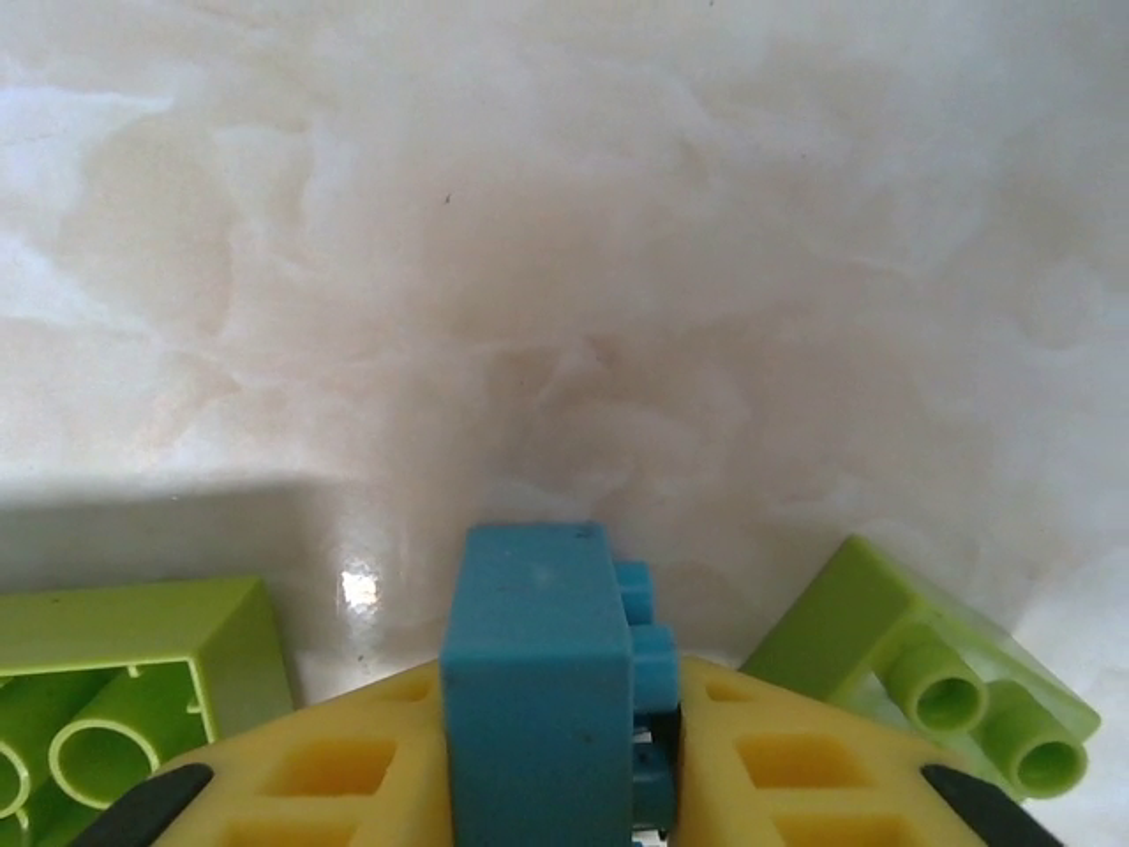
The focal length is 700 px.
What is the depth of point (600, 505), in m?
0.097
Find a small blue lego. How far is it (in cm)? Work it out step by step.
Position in the image: (538, 671)
Edges: (441, 685), (678, 685)
Apparent span = 678 − 441 = 237 px
Actual span ≈ 2.5 cm
Distance from the camera = focal length × actual span / apparent span = 700 × 2.5 / 237 = 7.4 cm
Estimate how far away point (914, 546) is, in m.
0.100
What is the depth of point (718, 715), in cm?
7.2
